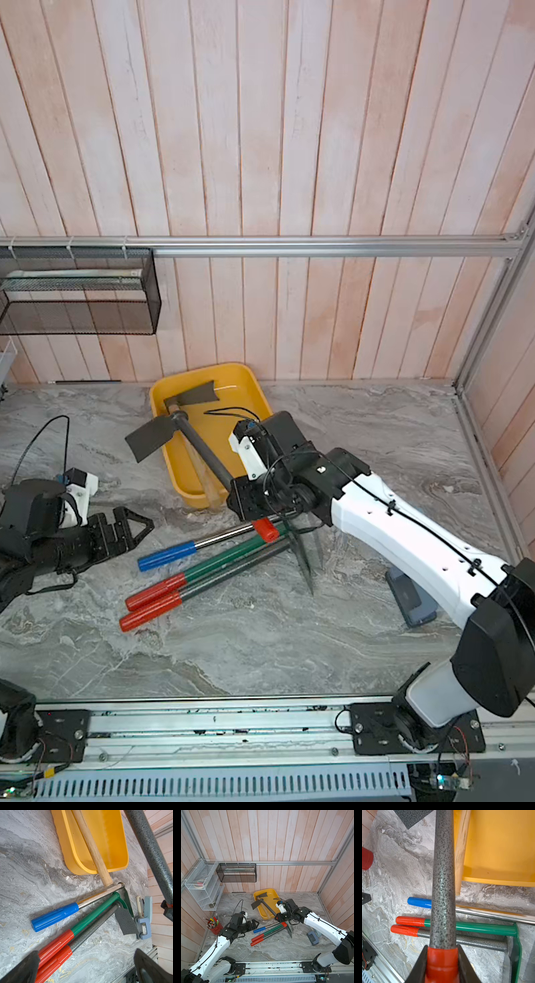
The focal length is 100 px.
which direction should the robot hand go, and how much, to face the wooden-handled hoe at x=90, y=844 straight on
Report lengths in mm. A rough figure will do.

11 millimetres right and 91 millimetres up

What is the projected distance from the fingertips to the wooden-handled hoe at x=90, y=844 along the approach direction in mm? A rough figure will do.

186 millimetres

